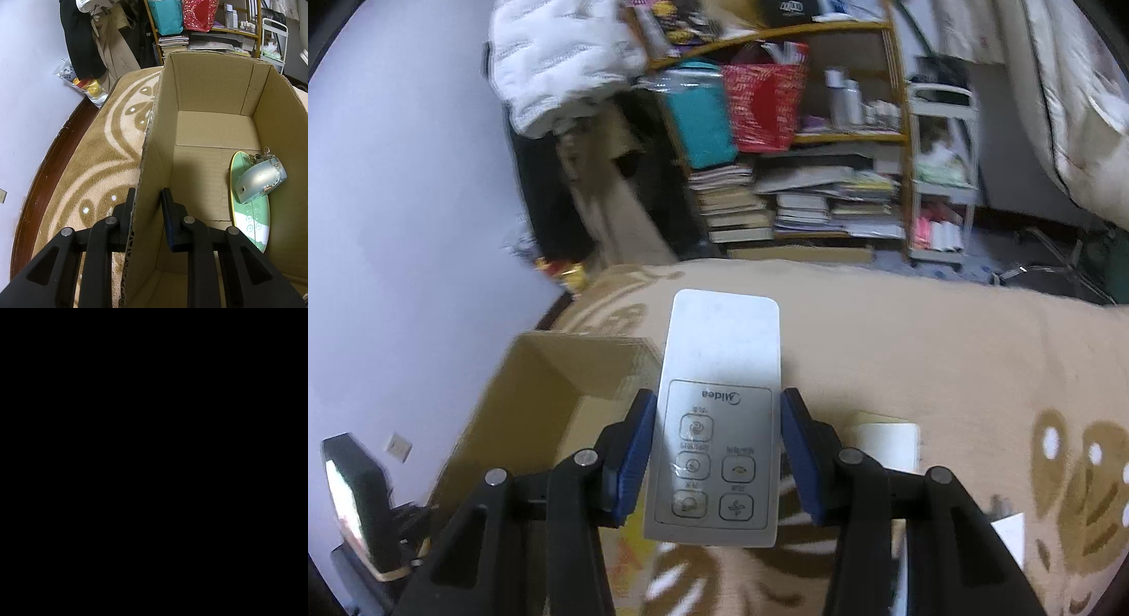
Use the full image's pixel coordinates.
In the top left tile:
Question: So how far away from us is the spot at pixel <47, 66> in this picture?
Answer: 0.628 m

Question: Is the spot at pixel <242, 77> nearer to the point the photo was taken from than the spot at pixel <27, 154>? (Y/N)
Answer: Y

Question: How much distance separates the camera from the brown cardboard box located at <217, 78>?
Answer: 0.161 m

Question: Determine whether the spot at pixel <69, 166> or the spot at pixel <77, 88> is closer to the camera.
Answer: the spot at pixel <69, 166>

